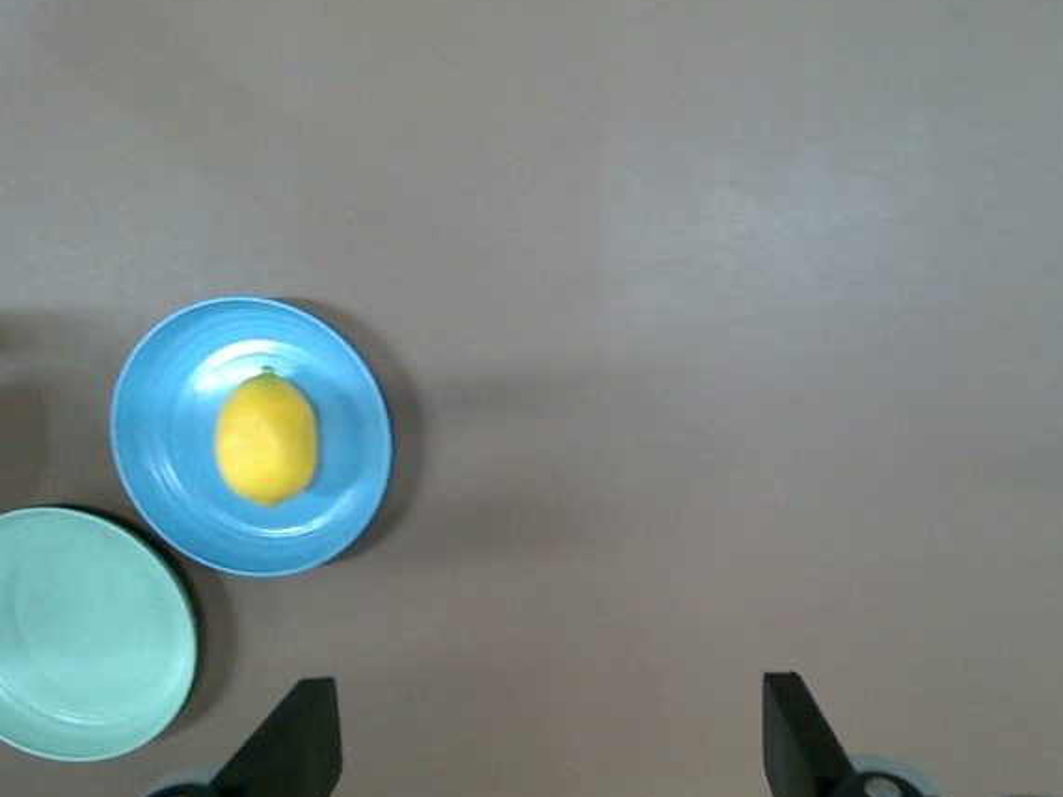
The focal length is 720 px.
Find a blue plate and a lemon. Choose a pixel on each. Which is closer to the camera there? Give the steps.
Blue plate: pixel (168, 503), depth ≈ 51.5 cm
Lemon: pixel (267, 440), depth ≈ 45.9 cm
Comparison: 45.9 < 51.5
Answer: lemon
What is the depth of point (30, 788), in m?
0.573
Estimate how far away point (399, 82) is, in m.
0.478
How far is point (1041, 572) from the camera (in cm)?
50.7
